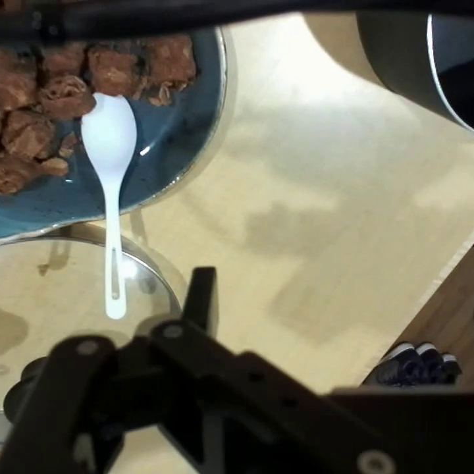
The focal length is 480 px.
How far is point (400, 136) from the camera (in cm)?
41.4
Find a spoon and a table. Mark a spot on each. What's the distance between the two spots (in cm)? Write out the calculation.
Spoon: at (112, 151), depth ≈ 31.2 cm
Table: at (355, 303), depth ≈ 50.9 cm
Difference across the image ≈ 23.2 cm
Depth difference = 50.9 - 31.2 = 19.7 cm
Distance = √(difference across the image² + depth difference²) = √(23.2² + 19.7²) = 30.4 cm
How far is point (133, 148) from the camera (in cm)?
31.6
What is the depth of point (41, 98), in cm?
27.9
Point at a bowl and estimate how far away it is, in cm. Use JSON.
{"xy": [164, 158], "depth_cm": 33.0}
